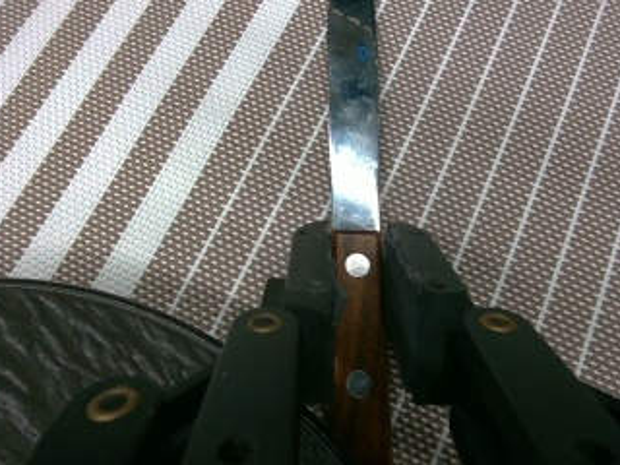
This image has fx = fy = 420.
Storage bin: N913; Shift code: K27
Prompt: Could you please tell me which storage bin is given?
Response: N913

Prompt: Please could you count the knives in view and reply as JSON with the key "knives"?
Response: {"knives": 1}

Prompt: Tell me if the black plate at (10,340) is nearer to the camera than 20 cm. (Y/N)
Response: Y

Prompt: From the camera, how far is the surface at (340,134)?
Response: ~9.6 cm

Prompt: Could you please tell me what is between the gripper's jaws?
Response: A knife with a wooden handle

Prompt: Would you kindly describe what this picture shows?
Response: A dark gripper is positioned around the brown wooden handle of a metal-bladed knife, above a brown and white striped woven surface, with part of a round black object at the lower left.

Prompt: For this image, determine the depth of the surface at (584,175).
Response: ~11.5 cm

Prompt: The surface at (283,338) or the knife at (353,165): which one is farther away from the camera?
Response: The knife at (353,165)

